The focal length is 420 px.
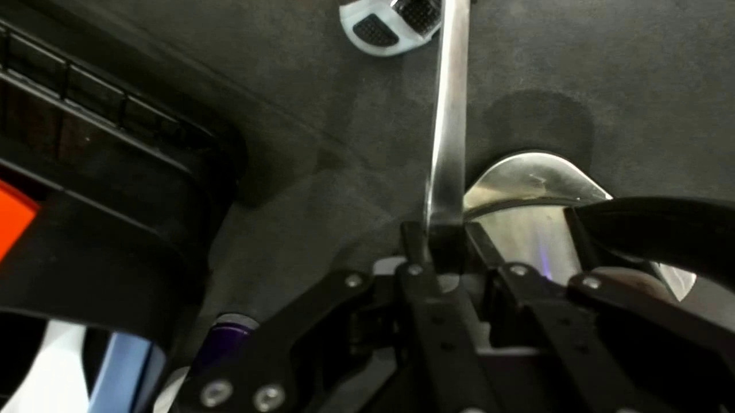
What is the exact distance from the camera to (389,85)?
22.8 cm

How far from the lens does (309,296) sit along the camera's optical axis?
112mm

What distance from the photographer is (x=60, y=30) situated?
20.0 centimetres

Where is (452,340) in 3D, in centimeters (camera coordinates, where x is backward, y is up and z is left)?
(-9.0, -2.9, -1.8)

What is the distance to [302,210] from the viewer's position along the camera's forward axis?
282 mm

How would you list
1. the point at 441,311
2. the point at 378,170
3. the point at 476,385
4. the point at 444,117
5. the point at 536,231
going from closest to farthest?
1. the point at 476,385
2. the point at 441,311
3. the point at 444,117
4. the point at 536,231
5. the point at 378,170

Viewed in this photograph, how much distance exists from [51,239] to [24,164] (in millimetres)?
25

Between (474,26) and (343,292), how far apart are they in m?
0.156

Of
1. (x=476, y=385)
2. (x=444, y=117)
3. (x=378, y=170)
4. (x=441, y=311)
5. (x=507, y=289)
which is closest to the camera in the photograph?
(x=476, y=385)

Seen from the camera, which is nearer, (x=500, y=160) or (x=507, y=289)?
(x=507, y=289)

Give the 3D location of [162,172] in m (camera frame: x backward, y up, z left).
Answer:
(-0.166, 0.013, 0.081)

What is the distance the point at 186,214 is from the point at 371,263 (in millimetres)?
168

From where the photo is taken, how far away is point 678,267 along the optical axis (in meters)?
0.151

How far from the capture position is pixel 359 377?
1.287ft

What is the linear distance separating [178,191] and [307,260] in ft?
0.513

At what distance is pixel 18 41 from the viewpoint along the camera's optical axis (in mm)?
184

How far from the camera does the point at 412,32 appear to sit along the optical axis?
19.5 cm

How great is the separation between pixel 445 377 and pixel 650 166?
0.221 meters

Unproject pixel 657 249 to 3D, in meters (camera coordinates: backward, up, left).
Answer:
(-0.157, -0.016, -0.108)

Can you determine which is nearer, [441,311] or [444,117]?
[441,311]

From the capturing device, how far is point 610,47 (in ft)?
0.666

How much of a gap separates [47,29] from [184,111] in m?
0.069

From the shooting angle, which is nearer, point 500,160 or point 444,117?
point 444,117
